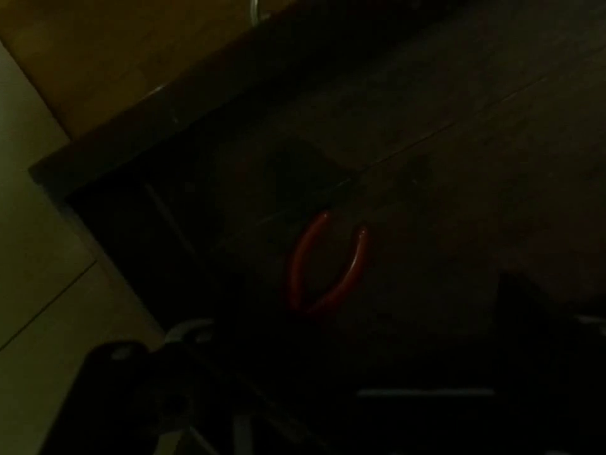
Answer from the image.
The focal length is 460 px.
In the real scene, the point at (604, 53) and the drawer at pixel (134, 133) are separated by 26.7 centimeters, point to point.
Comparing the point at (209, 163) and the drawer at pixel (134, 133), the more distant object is the point at (209, 163).
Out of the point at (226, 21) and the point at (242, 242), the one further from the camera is the point at (226, 21).
